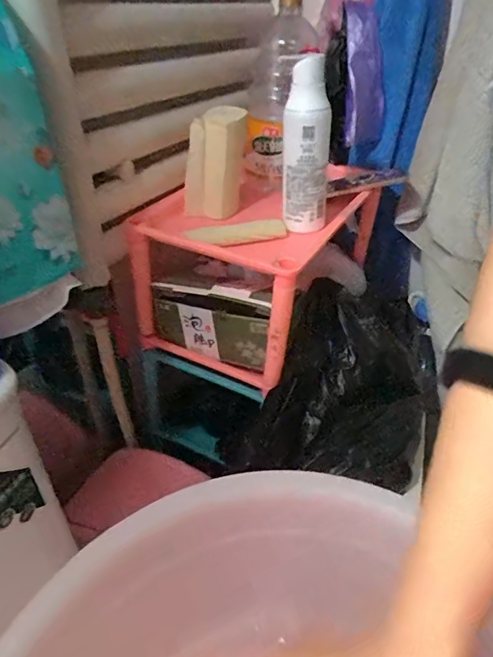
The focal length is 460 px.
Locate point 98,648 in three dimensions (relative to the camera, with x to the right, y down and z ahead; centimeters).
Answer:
(-12.8, 27.6, 40.0)

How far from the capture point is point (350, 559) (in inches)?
17.23

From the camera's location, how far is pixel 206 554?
1.420 feet

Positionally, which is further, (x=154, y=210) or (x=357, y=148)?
(x=357, y=148)

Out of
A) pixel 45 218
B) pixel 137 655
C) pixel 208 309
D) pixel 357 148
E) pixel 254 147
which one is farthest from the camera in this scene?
pixel 357 148

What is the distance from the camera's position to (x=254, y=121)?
73.9 cm

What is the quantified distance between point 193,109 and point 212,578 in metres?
0.670

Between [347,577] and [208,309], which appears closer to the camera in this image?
[347,577]

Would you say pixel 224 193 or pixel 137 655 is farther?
pixel 224 193

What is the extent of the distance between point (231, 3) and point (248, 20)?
0.073 m

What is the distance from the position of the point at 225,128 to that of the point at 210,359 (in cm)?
34.7

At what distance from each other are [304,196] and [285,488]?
410mm

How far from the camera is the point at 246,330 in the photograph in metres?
0.670

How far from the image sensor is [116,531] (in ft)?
1.291

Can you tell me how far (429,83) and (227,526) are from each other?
868 millimetres

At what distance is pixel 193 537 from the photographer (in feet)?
1.397

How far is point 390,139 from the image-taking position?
0.890m

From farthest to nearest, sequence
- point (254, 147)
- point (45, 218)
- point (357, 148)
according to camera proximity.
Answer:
point (357, 148)
point (254, 147)
point (45, 218)

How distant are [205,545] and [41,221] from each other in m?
0.354

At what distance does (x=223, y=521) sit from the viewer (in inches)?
16.89

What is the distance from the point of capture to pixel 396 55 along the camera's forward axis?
2.744 feet

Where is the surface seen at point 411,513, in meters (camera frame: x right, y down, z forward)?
(0.150, 0.168, 0.420)

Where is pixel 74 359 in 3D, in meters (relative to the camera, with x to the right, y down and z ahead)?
(-0.266, 0.049, 0.715)
